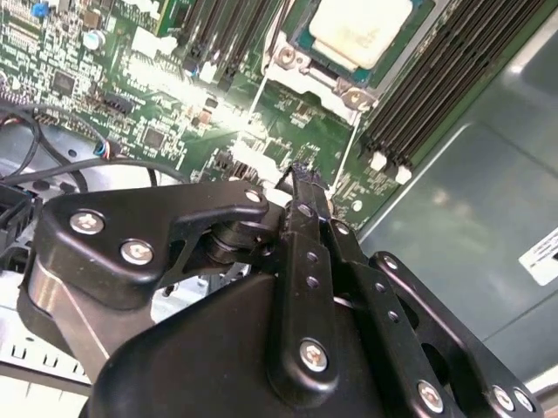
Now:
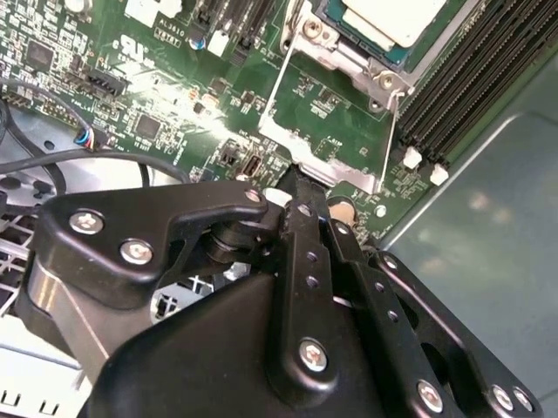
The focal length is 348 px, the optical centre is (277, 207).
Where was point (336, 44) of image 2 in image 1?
[307, 68]
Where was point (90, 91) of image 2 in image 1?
[105, 110]
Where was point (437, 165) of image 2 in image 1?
[401, 167]
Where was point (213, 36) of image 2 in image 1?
[204, 64]
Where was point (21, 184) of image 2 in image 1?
[50, 186]
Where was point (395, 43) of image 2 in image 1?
[358, 66]
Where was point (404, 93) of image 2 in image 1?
[369, 106]
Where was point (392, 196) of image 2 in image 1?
[367, 192]
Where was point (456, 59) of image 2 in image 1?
[413, 76]
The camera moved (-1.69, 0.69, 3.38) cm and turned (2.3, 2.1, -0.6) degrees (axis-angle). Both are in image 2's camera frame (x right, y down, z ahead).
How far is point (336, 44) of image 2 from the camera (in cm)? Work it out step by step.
Match in image 1: (307, 68)
Lens distortion: small
With the camera's turn undone = (307, 68) rotated by (-2.3, -2.1, 0.6) degrees = (295, 85)
Shift in x = 295 - 336 = -41 px
Pixels from centre = 295 - 277 = 18 px
Depth = (focal length · move right - pixels from centre · move ahead) / shift = (348 · (-1.69) - 18 · 3.38) / (-41) = (-588.12 - 60.84) / (-41) = -648.96 / (-41) = 15.8 cm
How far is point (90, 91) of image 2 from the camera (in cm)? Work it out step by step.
Match in image 1: (105, 110)
Lens distortion: small
With the camera's turn undone = (105, 110) rotated by (-2.3, -2.1, 0.6) degrees = (92, 121)
Shift in y = 121 - 91 = 30 px
Pixels from centre = 121 - 207 = -86 px
Depth = (focal length · move down - pixels from centre · move ahead) / shift = (348 · 0.69 - (-86) · 3.38) / 30 = (240.12 - (-290.68)) / 30 = 530.8 / 30 = 17.7 cm
